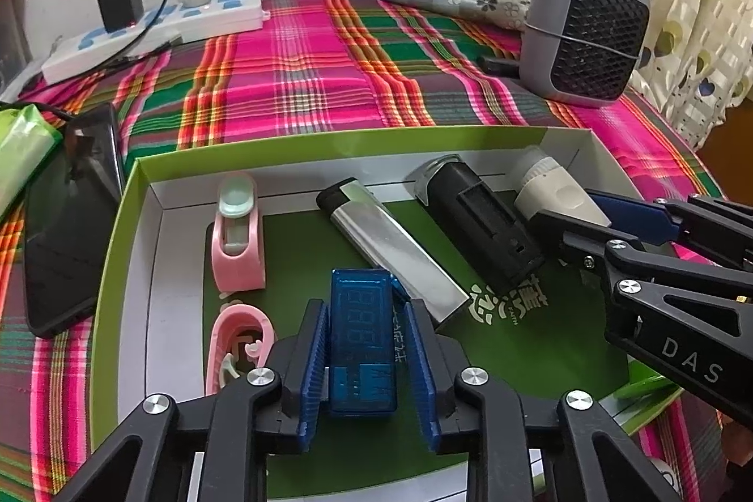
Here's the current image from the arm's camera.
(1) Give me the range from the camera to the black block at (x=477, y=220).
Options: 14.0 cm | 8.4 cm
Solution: 14.0 cm
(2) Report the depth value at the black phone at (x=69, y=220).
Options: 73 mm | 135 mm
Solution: 135 mm
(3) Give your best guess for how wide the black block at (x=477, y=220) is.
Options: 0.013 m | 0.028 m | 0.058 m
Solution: 0.028 m
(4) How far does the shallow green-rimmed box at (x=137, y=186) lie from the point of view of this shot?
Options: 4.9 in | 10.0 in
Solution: 4.9 in
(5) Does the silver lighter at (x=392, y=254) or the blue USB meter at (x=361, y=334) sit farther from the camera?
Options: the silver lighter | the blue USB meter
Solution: the silver lighter
